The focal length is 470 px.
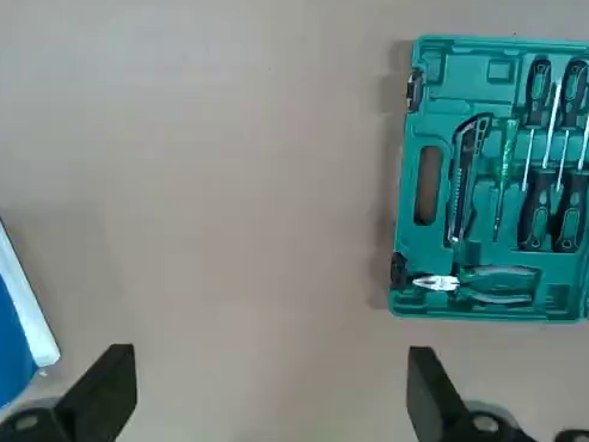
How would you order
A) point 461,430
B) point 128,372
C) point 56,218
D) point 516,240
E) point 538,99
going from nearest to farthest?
point 461,430, point 128,372, point 538,99, point 516,240, point 56,218

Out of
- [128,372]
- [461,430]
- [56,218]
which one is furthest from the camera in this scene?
[56,218]

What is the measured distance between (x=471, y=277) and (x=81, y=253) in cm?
52.9

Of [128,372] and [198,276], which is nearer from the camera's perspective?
[128,372]

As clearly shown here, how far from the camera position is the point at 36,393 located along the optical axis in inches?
28.01

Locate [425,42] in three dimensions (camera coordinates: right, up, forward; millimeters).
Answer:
(155, 210, 535)

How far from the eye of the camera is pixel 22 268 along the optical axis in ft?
2.14

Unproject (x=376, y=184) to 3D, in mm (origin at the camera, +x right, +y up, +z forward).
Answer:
(108, 48, 605)

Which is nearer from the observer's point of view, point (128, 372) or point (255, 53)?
point (128, 372)

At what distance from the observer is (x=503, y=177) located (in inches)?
22.37

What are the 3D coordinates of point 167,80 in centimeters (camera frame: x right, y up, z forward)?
(-15.9, 17.7, 57.6)

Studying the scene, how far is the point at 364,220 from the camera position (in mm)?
619

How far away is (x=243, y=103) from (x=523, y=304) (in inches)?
17.85

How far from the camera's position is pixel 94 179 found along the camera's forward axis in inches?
24.24

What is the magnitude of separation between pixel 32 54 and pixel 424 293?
1.931 ft

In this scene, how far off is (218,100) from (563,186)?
1.455 ft

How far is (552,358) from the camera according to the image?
0.66 m

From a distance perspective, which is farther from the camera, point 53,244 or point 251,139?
point 53,244

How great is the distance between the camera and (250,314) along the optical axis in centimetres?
66.2

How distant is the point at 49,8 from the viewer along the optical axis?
1.831 feet

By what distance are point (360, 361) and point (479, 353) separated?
171 mm

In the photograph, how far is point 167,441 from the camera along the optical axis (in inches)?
28.60

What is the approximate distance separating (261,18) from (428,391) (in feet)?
1.73
